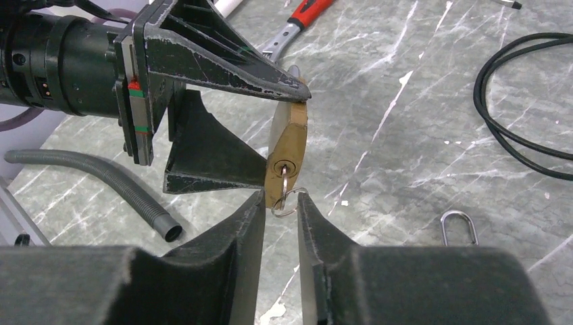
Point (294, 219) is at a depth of 319 millimetres.
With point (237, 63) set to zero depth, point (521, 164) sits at 114 millimetres.
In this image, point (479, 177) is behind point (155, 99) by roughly 122 millimetres.
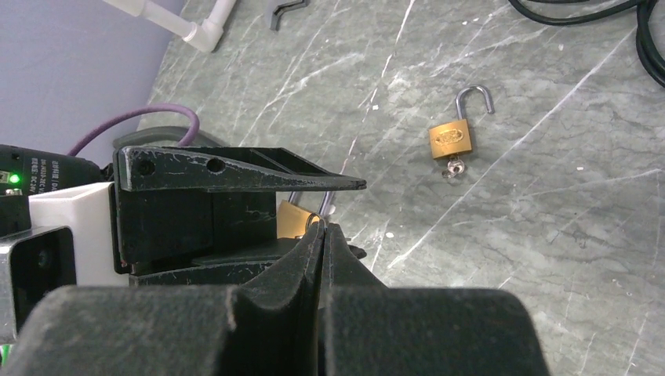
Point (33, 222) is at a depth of 150 millimetres.
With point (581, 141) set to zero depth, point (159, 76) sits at 393 millimetres.
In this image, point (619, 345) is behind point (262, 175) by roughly 56 millimetres.
